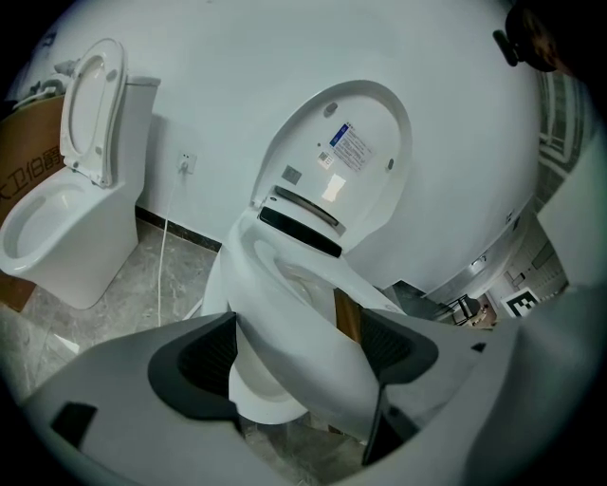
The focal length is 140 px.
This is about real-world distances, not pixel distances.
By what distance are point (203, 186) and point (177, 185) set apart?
0.438 ft

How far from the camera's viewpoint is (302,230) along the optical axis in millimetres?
421

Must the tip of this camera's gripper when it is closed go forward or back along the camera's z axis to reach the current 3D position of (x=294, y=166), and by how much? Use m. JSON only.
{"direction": "forward", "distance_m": 0.278}

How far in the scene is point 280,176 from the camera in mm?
394

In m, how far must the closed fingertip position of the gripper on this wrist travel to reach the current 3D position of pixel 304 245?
0.318

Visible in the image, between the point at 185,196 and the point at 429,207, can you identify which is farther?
the point at 429,207

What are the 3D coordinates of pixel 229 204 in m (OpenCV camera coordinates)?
(-0.318, -0.167, 0.572)

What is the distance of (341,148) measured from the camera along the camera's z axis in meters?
0.379

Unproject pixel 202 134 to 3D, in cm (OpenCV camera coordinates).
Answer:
(-35.7, -38.9, 37.8)

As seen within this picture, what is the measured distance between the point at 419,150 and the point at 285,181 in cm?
56.3

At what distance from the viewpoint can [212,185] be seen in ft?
1.671

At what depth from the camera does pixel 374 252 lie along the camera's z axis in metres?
0.847

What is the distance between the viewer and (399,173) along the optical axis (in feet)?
1.315

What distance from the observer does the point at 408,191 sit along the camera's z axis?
559 millimetres

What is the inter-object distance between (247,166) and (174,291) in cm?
63.6

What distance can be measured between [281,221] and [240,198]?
0.287 m

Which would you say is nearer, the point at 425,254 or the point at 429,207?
the point at 429,207

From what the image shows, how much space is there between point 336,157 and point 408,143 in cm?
25.8

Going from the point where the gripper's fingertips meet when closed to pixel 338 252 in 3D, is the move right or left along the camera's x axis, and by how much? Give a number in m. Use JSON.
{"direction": "right", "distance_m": 0.114}

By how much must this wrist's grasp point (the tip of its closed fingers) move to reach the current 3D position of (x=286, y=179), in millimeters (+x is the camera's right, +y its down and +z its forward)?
(-54, -240, 294)

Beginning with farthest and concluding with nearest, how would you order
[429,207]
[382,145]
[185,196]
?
[429,207]
[185,196]
[382,145]

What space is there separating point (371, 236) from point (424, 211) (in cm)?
33.4

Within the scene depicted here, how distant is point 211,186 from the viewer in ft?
1.679

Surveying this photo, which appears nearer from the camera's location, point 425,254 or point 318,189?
point 318,189

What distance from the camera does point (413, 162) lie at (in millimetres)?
466

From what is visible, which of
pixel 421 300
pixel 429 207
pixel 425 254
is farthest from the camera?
pixel 421 300

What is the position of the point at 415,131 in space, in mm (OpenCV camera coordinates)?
(434, -427, 380)
